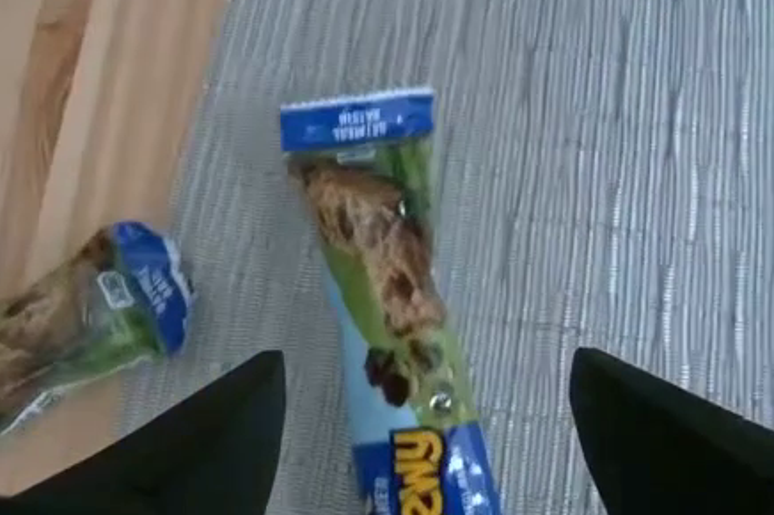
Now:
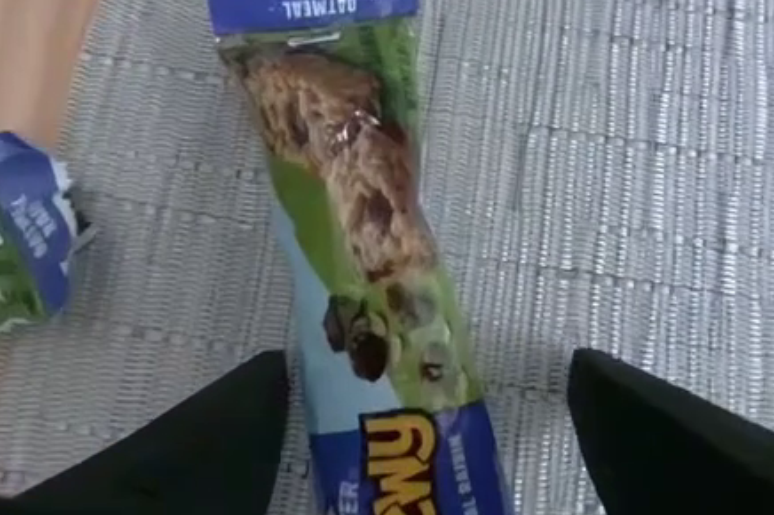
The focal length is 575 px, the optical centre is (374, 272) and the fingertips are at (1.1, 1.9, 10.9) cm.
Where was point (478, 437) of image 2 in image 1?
[473, 448]
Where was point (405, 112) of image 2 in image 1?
[423, 212]
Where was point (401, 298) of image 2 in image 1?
[418, 349]
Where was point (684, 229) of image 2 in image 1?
[632, 293]
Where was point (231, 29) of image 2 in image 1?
[296, 148]
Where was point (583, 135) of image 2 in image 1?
[556, 221]
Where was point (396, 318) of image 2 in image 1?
[416, 364]
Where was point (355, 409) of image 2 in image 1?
[386, 426]
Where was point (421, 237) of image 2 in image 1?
[434, 305]
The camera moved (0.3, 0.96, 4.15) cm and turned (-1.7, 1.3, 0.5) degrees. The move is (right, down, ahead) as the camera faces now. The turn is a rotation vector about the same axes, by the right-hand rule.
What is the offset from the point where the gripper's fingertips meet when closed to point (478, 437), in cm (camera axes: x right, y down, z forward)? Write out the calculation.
In image 1: (473, 448)
Lens distortion: small
Corrected for the turn = (473, 448) rotated by (1.7, -1.3, -0.5) degrees = (460, 428)
Parallax in x = 460 - 478 = -18 px
Pixels from centre = 460 - 374 = 86 px
Depth = (focal length * move right - pixels from centre * move ahead) / parallax = (575 * 0.3 - 86 * 4.15) / (-18) = (172.5 - 356.9) / (-18) = -184.4 / (-18) = 10.2 cm
Right of the camera = (x - centre x) * depth / focal length = (478 - 374) * 10.2 / 575 = 1.8 cm
Down from the camera = (y - centre y) * depth / focal length = (437 - 272) * 10.2 / 575 = 2.9 cm
Offset = (right, down, depth) - fingertips = (1.8, 2.9, 10.2) - (1.1, 1.9, 10.9) = (0.7, 1.0, -0.7) cm
Would closing now pinch that exact spot? yes
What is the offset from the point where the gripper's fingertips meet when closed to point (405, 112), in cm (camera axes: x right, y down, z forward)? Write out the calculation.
In image 1: (423, 212)
Lens distortion: small
Corrected for the turn = (423, 212) rotated by (1.7, -1.3, -0.5) degrees = (409, 194)
Parallax in y = 194 - 112 = 82 px
Pixels from centre = 194 - 272 = -78 px
Depth = (focal length * move down - pixels from centre * move ahead) / parallax = (575 * 0.96 - (-78) * 4.15) / 82 = (552 - (-323.7)) / 82 = 875.7 / 82 = 10.7 cm
Right of the camera = (x - centre x) * depth / focal length = (405 - 374) * 10.7 / 575 = 0.6 cm
Down from the camera = (y - centre y) * depth / focal length = (112 - 272) * 10.7 / 575 = -3.0 cm
Offset = (right, down, depth) - fingertips = (0.6, -3.0, 10.7) - (1.1, 1.9, 10.9) = (-0.5, -4.9, -0.2) cm
Would closing now pinch that exact spot? no
